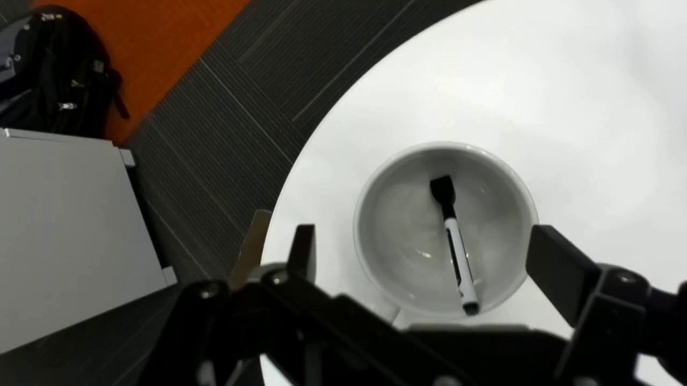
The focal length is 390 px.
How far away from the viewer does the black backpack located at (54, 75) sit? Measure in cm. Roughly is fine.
approx. 110cm
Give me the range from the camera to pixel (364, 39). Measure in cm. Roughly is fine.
approx. 104cm
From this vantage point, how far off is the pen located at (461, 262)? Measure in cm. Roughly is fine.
approx. 29cm
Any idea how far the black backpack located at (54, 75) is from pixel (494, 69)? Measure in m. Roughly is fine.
approx. 1.24m
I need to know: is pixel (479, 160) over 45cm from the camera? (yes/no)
no
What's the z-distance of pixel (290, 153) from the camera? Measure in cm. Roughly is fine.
approx. 109cm
